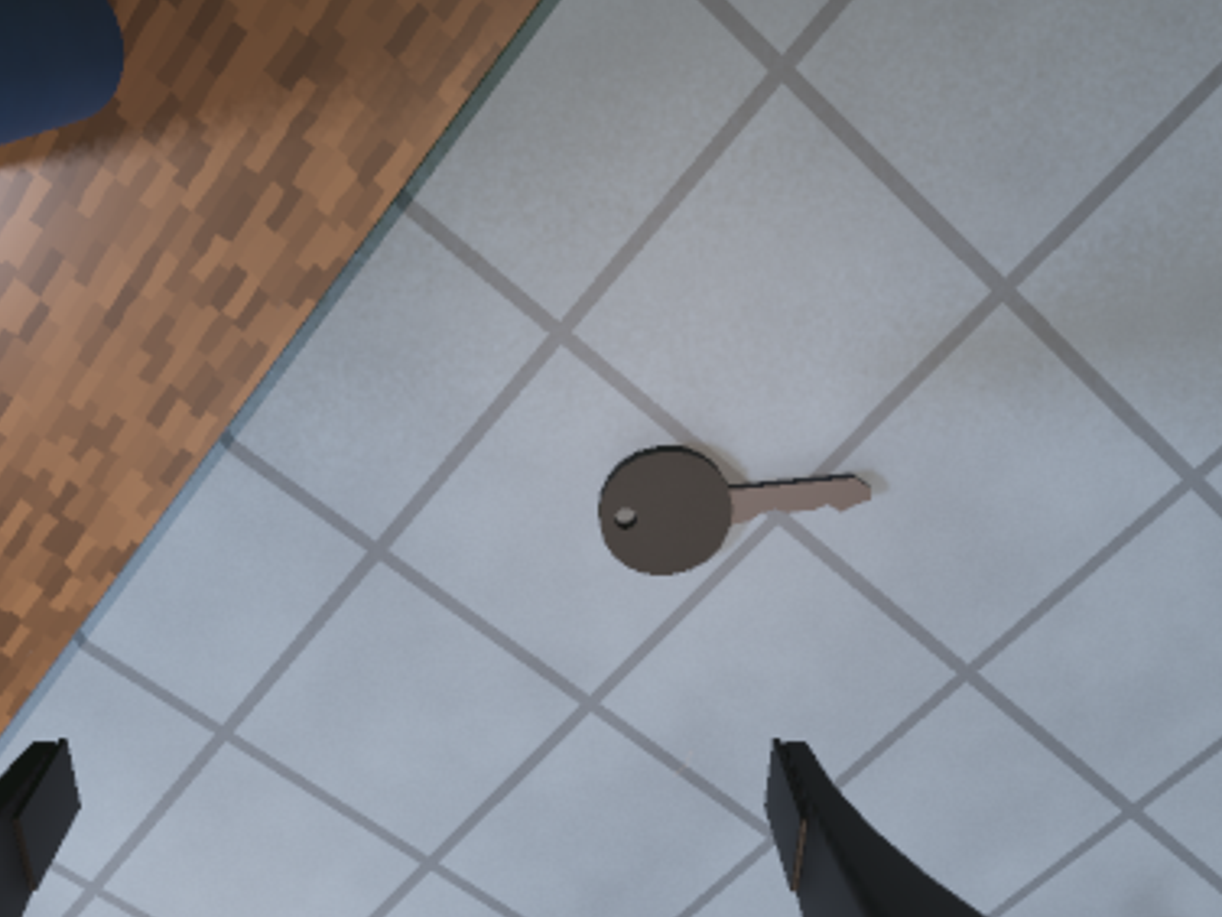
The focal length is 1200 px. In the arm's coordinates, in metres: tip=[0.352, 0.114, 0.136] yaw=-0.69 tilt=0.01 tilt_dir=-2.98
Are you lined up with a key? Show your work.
Key: at (697, 505)
Spot straight below the gripper: (459, 475)
Error right in the image ~ 0.042 m
Error up in the image ~ -0.004 m
Image right, in the arm's axes = (cos(yaw), sin(yaw)) = (cos(-0.69), sin(-0.69)) = (0.771, -0.637)
Image up, in the arm's axes = (-sin(yaw), cos(yaw)) = (0.637, 0.771)
Move = error right * image right + error up * image up = 0.042 * (0.771, -0.637) + (-0.004) * (0.637, 0.771) = (0.030, -0.030) m
Goal = tip + move = (0.352, 0.114) + (0.030, -0.030) = (0.382, 0.084) m
Distance to move = sqrt(0.030**2 + (-0.030)**2) = 0.042 m
Lined up (within 0.02 m)? 0.042 >= 0.02, so no
